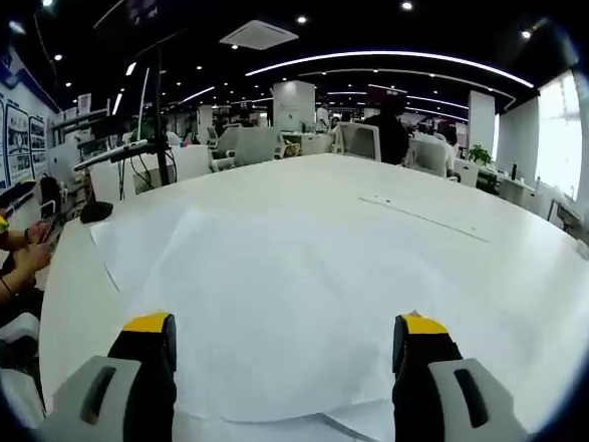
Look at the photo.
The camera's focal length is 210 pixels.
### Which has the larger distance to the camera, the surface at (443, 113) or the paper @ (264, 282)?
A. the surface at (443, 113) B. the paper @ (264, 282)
A. the surface at (443, 113)

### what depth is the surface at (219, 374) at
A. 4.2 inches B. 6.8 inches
A. 4.2 inches

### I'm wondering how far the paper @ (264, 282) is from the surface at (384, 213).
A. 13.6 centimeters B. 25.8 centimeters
B. 25.8 centimeters

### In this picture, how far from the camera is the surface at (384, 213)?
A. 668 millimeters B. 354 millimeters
B. 354 millimeters

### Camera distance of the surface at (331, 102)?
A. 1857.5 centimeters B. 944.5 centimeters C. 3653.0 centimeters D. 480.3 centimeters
D. 480.3 centimeters

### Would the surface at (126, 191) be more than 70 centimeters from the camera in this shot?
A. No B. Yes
B. Yes

